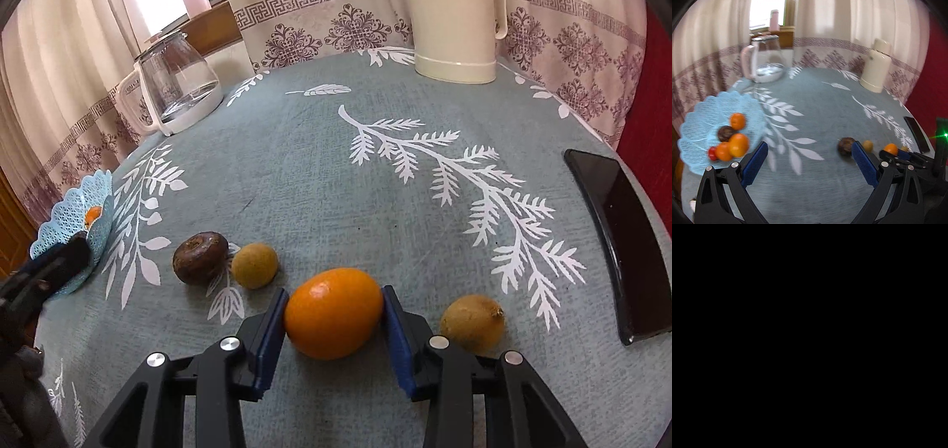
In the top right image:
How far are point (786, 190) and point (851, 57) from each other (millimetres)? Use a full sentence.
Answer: distance from point (786, 190) to point (851, 57) is roughly 701mm
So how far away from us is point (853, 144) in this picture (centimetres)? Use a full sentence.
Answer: From the viewpoint of this photo, point (853, 144) is 10.7cm away.
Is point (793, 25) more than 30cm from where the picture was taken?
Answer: Yes
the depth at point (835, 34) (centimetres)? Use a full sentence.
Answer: Measured from the camera, point (835, 34) is 46.2cm away.
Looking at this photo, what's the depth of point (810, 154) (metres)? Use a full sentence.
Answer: Seen from the camera, point (810, 154) lies at a depth of 0.185m.
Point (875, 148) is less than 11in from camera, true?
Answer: Yes
